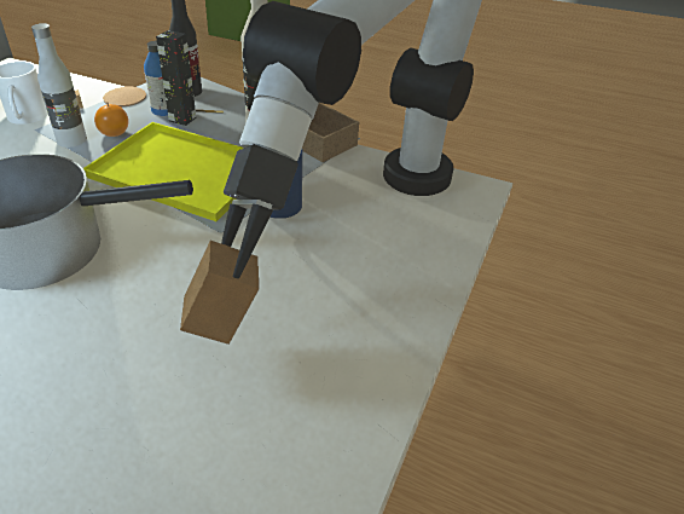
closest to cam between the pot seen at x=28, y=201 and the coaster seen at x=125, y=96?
The pot

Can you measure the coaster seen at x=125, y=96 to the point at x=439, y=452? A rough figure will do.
1.3 m

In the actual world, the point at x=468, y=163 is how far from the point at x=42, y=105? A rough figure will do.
2.1 m

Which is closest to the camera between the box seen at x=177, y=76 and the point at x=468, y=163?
The box seen at x=177, y=76

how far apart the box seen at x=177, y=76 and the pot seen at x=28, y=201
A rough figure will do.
0.4 m

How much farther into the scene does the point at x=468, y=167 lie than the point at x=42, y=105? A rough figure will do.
1.6 m

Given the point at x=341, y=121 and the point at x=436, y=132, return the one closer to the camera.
The point at x=436, y=132

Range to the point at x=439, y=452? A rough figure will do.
1.7 m

